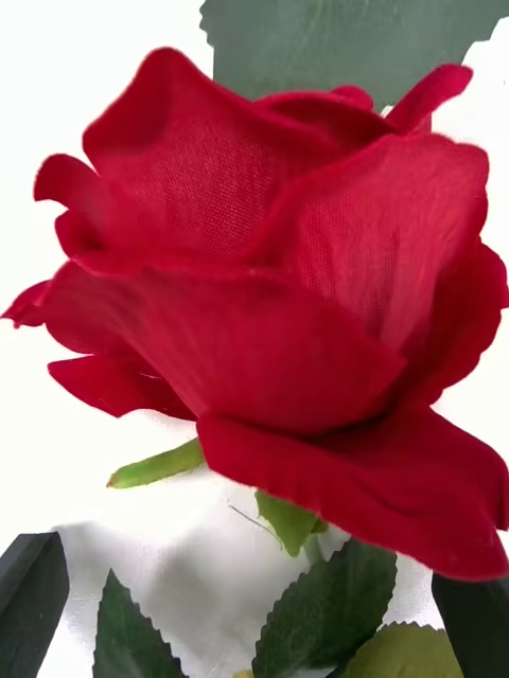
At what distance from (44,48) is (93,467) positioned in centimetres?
11.0

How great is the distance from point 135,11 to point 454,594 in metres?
0.164

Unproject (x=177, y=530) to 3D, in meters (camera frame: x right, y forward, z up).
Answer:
(-0.019, 0.108, -0.050)

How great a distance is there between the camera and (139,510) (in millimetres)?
107

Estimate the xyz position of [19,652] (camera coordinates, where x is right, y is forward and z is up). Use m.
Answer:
(-0.046, 0.081, -0.062)

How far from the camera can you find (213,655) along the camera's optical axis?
107mm

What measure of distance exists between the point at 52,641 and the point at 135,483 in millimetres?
45

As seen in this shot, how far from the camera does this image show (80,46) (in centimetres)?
10.8

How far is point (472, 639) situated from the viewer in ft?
0.272

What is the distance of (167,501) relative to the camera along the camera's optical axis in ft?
0.353

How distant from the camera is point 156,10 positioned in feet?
0.362

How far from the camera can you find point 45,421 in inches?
4.12

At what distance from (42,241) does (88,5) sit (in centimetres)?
6.4

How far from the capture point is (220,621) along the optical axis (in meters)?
0.108

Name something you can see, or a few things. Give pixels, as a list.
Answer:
- velvety deep-red fabric rose (286, 296)
